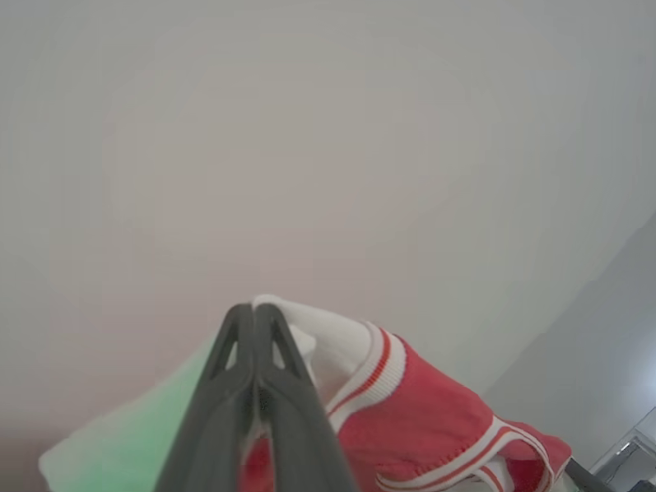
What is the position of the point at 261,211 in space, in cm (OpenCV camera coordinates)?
(-4.9, -2.6, 29.2)

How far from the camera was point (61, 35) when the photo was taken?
18.8 centimetres

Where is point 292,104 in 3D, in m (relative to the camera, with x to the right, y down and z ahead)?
(-0.025, -0.097, 0.277)

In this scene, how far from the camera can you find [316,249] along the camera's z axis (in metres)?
0.332

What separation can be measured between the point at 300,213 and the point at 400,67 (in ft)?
0.431

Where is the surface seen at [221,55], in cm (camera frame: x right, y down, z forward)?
(-6.5, -11.7, 23.8)

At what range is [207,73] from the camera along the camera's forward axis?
0.237m

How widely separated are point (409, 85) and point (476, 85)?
6.9 centimetres

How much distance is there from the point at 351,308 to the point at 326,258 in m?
0.065

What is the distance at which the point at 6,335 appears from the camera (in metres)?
0.229

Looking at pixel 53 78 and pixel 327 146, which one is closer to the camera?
pixel 53 78

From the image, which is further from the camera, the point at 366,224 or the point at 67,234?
the point at 366,224

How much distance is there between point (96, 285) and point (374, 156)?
0.228 m

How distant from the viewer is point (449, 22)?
320mm

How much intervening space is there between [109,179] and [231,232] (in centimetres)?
9.2

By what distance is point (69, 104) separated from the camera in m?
0.201

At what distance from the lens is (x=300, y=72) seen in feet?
0.888

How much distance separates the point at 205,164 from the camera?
257mm

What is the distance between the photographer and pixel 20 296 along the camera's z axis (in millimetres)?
224

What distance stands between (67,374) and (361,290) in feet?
0.823

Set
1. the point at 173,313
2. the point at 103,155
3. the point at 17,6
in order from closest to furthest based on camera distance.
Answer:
1. the point at 17,6
2. the point at 103,155
3. the point at 173,313

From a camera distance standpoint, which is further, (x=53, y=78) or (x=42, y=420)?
(x=42, y=420)

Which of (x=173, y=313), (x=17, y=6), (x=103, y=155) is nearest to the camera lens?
(x=17, y=6)
